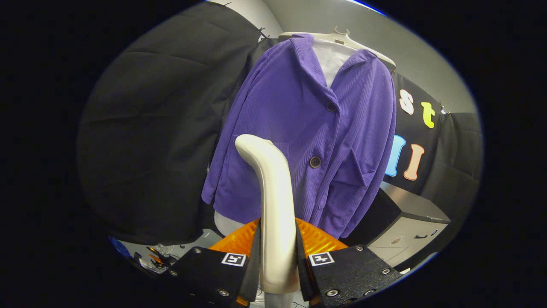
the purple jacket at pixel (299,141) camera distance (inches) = 10
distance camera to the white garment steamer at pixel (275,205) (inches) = 4
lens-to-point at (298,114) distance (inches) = 10
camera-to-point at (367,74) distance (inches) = 8
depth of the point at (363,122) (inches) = 9
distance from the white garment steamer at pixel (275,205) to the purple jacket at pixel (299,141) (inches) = 7
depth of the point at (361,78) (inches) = 8
